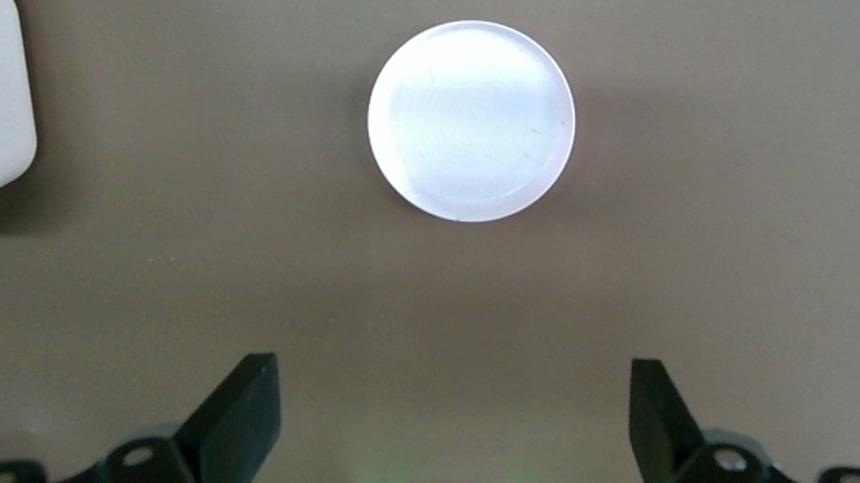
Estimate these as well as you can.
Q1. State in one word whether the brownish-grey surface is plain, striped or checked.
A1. Plain

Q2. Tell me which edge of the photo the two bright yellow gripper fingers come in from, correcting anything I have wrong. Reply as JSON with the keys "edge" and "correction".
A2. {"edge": "bottom", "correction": "The gripper fingers are black, not bright yellow."}

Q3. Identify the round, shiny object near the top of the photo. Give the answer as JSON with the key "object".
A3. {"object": "plate"}

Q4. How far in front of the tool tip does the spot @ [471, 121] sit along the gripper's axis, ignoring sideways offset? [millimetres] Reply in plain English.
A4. The forward offset of the spot @ [471, 121] from the gripper's fingertips along the gripper's axis is 396 millimeters.

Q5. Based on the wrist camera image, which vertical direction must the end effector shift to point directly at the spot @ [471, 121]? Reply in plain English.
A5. In the wrist camera frame, the gripper points at the spot @ [471, 121] by going up.

